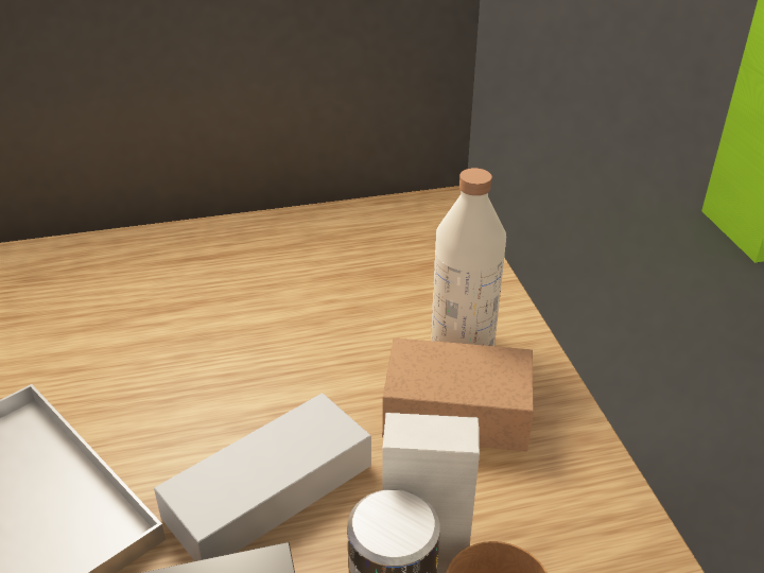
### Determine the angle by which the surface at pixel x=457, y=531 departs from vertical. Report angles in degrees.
0

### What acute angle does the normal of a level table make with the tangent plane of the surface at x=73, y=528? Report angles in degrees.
90

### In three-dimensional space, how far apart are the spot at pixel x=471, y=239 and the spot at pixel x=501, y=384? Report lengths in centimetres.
14.2

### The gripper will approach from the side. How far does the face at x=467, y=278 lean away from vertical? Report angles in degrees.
0

